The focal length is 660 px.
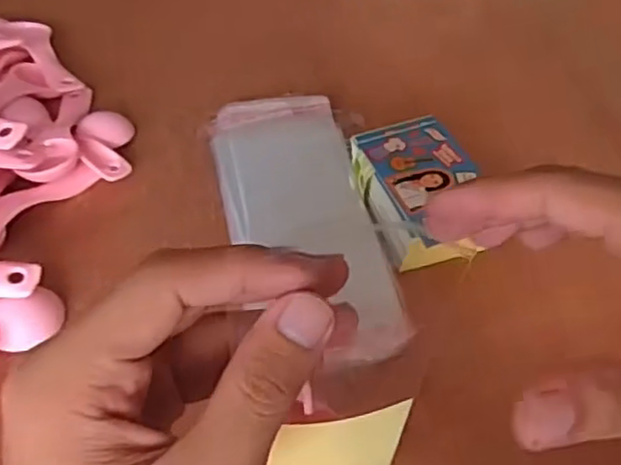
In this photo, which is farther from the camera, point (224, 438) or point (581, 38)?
point (581, 38)

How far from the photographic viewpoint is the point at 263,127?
1.598 ft

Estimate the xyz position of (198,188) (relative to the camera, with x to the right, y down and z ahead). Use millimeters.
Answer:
(-71, -30, 455)

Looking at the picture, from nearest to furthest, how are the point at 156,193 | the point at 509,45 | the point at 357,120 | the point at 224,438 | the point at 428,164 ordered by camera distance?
the point at 224,438 < the point at 428,164 < the point at 156,193 < the point at 357,120 < the point at 509,45

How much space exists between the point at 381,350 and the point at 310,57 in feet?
1.001

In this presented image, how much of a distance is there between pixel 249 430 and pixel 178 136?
1.137 ft

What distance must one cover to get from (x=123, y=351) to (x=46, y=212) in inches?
11.11

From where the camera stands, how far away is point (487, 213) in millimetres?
215

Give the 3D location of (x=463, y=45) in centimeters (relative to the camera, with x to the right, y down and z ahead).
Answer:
(13.7, -16.9, 56.9)

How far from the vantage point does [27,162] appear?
43.9cm

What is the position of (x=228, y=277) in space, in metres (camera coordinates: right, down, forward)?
(-0.021, 0.012, 0.190)

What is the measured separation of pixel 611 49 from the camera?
57.1 cm

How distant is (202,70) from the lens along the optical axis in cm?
55.3

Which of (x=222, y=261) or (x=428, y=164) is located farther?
(x=428, y=164)

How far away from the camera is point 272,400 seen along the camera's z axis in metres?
0.184

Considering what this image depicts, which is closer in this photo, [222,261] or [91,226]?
[222,261]

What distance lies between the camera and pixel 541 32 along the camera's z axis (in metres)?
0.589

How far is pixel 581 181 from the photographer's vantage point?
0.651ft

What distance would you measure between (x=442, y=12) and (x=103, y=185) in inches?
13.67

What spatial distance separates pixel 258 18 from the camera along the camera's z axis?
0.610 m

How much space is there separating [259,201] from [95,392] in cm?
26.4

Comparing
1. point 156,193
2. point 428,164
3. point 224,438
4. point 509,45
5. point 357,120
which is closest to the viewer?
point 224,438

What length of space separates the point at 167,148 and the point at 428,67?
22.2cm
